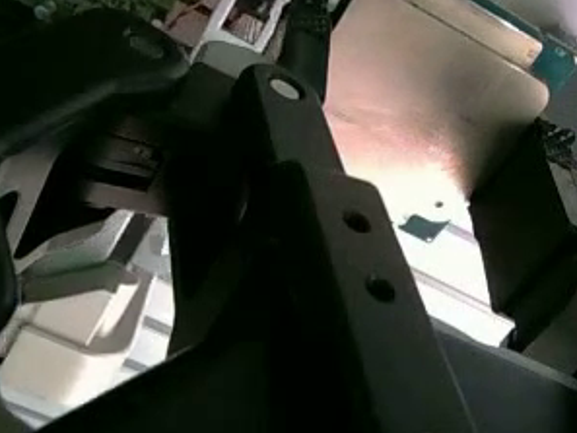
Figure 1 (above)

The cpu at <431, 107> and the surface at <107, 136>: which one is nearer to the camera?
the surface at <107, 136>
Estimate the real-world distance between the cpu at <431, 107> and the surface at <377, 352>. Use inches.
3.2 in
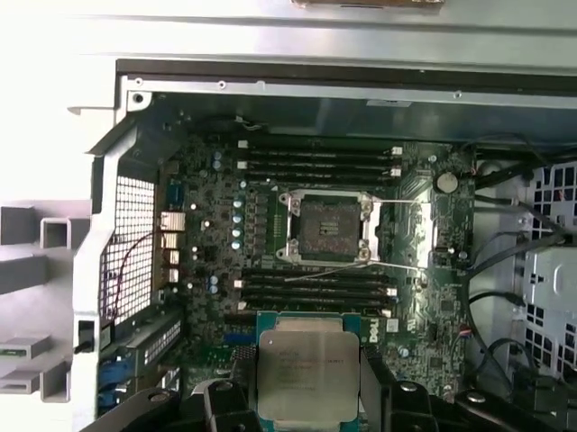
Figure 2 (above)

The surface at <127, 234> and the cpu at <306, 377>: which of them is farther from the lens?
the surface at <127, 234>
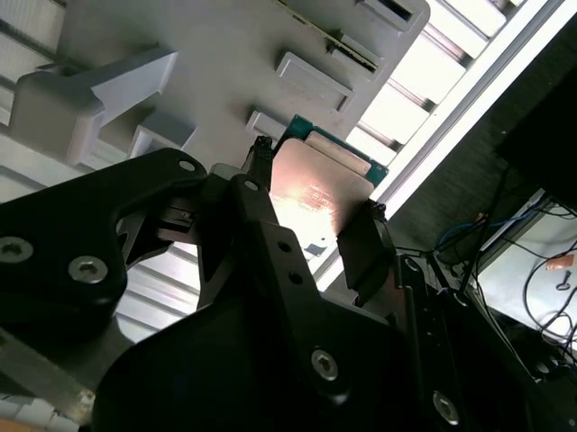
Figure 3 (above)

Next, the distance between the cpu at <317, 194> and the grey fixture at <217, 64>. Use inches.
6.4 in
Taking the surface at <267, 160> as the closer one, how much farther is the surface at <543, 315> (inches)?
49.4 in
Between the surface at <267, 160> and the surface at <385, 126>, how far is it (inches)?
7.4 in
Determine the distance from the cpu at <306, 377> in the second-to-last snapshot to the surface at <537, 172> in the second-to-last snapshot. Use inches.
13.3 in
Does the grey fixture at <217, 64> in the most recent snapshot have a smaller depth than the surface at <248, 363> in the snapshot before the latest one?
no
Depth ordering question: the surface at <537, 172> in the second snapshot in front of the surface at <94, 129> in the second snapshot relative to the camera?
no
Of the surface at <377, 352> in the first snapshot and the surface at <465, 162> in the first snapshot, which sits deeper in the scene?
the surface at <465, 162> in the first snapshot
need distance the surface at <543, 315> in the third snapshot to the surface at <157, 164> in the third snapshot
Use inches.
67.2 in
